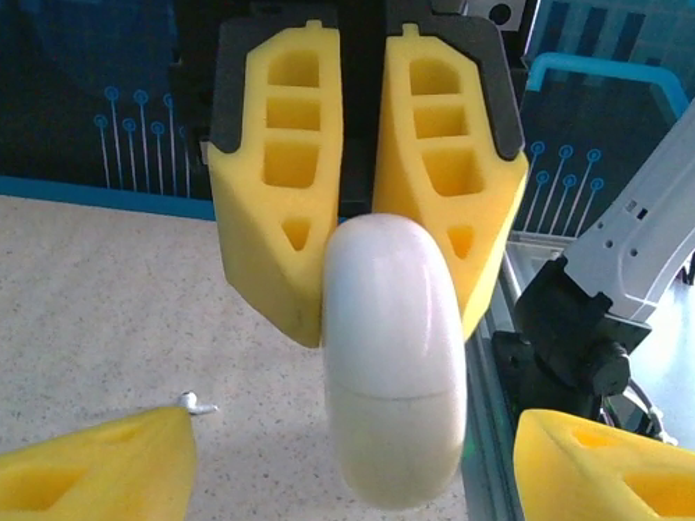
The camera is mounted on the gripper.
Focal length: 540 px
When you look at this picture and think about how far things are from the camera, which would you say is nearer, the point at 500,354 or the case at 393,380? case at 393,380
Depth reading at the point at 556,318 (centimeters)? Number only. 40.6
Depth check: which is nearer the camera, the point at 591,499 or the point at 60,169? point at 591,499
